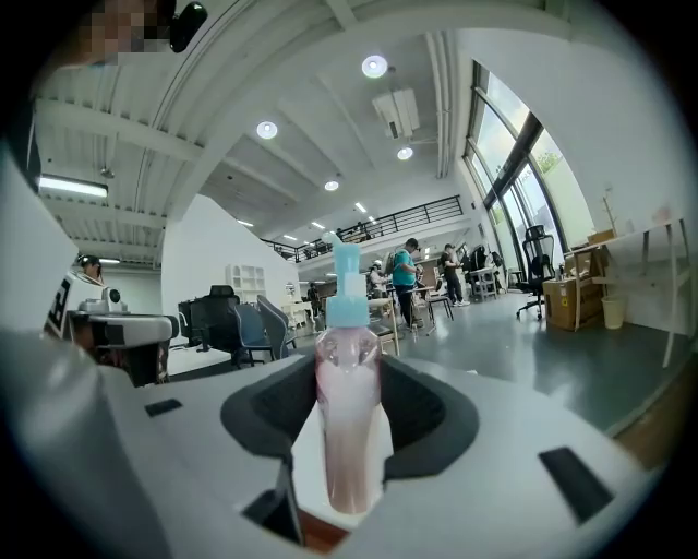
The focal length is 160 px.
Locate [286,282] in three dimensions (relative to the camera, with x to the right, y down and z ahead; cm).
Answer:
(-200.6, 14.8, 508.7)

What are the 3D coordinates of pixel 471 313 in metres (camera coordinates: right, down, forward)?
(2.223, 0.657, 2.544)

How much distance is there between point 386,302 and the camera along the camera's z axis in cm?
120.8

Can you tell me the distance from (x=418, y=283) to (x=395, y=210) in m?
4.30

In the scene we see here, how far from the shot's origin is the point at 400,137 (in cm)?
406.8

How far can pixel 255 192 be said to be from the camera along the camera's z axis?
19.427ft

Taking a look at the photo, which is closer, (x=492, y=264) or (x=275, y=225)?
(x=492, y=264)

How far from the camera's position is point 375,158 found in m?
5.30

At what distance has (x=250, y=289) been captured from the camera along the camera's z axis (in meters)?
3.73

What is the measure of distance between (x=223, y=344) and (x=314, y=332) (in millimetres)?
2585

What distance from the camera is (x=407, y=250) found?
2.82 meters

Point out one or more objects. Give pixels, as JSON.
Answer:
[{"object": "pump bottle", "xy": [347, 438]}]

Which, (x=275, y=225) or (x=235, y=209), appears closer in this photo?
(x=235, y=209)

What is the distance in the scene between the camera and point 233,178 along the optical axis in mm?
4832

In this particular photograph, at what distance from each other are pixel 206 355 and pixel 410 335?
239.9cm

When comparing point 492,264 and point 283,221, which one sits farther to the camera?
point 283,221

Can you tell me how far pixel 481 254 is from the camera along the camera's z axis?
384.0 centimetres

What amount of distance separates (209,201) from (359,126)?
15.200 feet
